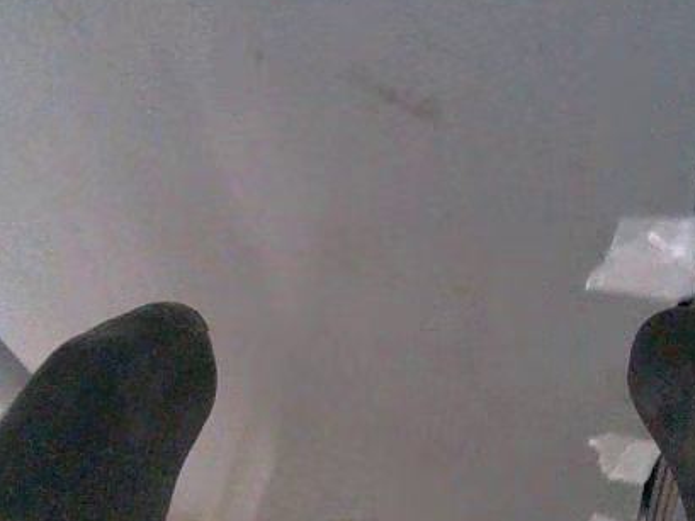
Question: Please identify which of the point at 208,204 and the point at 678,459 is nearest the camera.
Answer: The point at 678,459.

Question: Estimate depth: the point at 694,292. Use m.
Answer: Around 0.247m.

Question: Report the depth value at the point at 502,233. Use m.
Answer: Around 0.261m.

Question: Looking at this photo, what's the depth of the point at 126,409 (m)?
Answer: Around 0.073m.

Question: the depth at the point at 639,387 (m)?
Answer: Around 0.100m.

